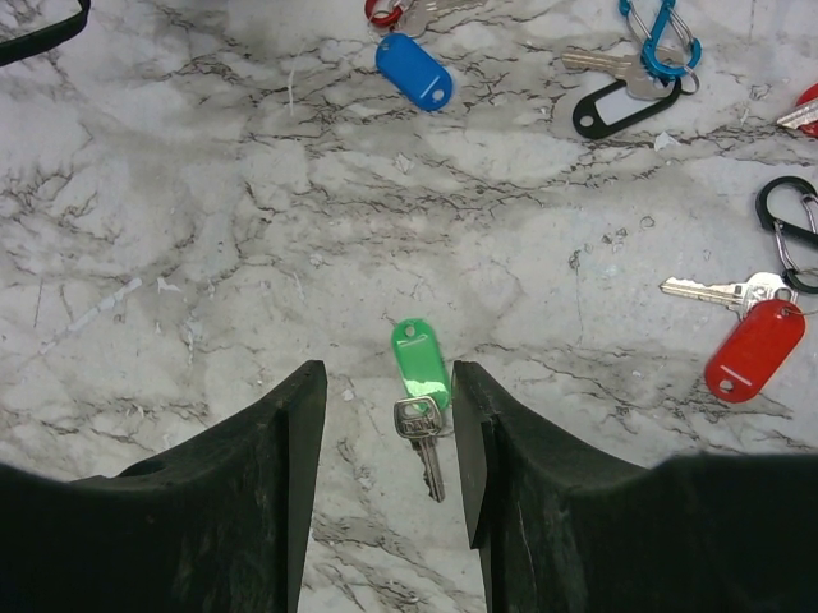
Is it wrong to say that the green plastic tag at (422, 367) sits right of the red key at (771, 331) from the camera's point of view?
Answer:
yes
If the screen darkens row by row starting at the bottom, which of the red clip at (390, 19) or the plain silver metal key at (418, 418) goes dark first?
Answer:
the plain silver metal key
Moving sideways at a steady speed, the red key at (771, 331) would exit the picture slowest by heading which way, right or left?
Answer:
left
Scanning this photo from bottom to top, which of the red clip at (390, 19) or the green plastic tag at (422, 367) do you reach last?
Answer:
the red clip
